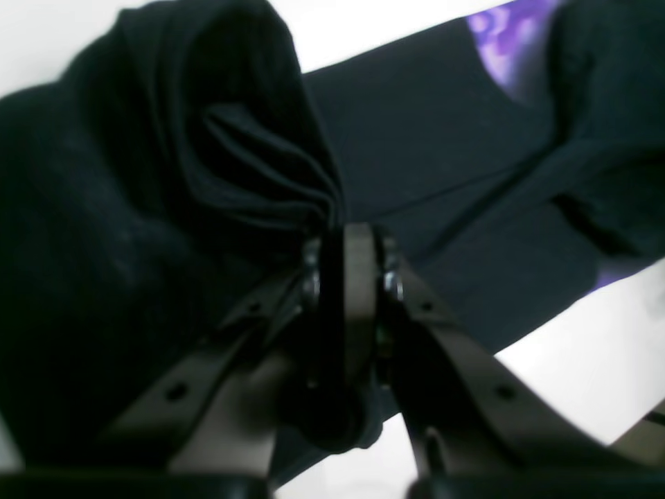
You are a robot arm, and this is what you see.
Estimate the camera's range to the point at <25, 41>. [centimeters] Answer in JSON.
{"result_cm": 15.0}
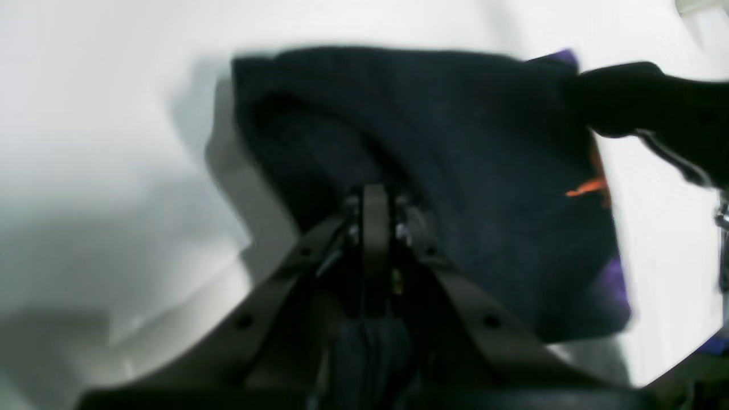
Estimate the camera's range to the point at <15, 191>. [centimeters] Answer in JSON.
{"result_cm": 11.3}
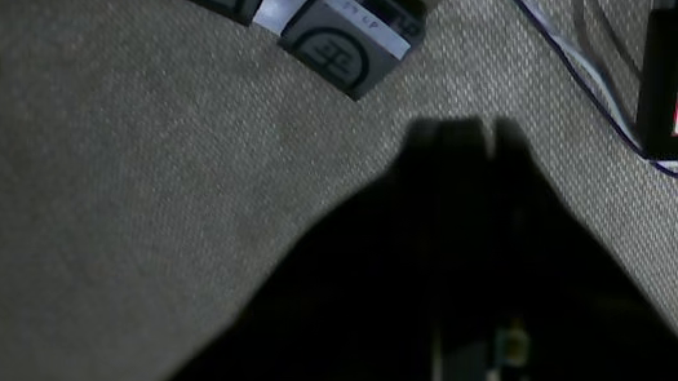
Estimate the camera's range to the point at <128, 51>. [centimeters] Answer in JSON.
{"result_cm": 69.1}
